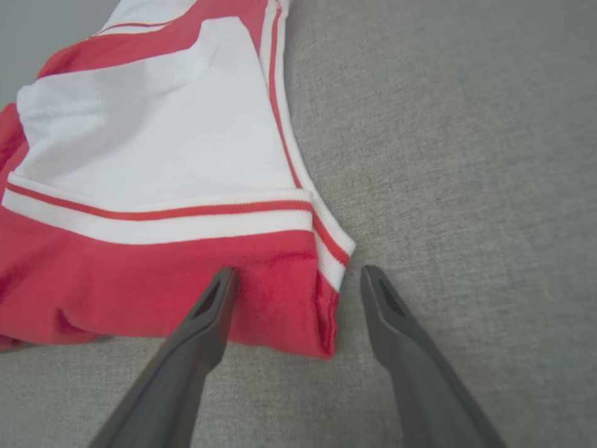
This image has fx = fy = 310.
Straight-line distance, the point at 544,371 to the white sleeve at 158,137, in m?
0.171 m

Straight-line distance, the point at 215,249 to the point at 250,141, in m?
0.051 m

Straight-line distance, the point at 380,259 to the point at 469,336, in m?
0.034 m

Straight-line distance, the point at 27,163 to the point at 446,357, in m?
0.197 m

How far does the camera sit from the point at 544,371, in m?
0.070 m

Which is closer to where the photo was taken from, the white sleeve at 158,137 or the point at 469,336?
The point at 469,336

